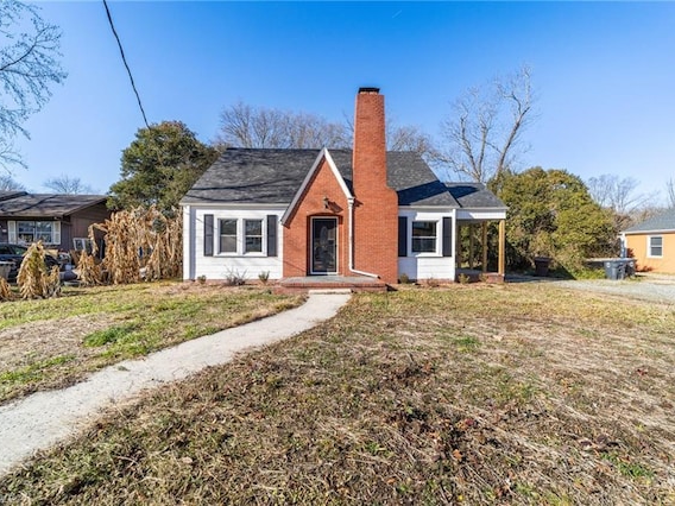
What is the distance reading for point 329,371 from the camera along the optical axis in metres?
4.15

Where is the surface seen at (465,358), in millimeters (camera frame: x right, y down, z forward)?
(1825, 1494, 4692)

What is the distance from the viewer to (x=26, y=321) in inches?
271

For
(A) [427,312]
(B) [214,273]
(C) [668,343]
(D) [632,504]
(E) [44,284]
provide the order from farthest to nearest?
(B) [214,273] → (E) [44,284] → (A) [427,312] → (C) [668,343] → (D) [632,504]

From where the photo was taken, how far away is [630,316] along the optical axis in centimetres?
756

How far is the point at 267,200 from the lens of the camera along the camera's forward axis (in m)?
13.0

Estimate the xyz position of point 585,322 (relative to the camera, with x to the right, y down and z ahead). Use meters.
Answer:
(5.31, 1.48, 6.99)

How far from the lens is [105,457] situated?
2446 mm

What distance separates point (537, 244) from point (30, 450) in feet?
70.0

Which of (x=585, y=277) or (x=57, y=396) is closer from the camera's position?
(x=57, y=396)

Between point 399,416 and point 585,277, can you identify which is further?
point 585,277

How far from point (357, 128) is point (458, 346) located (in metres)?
9.21

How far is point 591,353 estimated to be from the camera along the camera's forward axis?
4.99 meters

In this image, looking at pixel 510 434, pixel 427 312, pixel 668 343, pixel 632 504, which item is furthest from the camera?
pixel 427 312

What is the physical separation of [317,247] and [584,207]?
16.1 m

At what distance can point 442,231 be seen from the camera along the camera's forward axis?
13.0 metres

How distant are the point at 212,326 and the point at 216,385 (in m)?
2.82

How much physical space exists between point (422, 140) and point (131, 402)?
3161cm

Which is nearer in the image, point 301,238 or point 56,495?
point 56,495

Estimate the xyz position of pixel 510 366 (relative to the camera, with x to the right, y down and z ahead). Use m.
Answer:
(2.31, 1.51, 4.38)

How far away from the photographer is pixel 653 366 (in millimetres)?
4441

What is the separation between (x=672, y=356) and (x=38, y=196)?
35.0m

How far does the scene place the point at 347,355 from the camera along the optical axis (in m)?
4.74
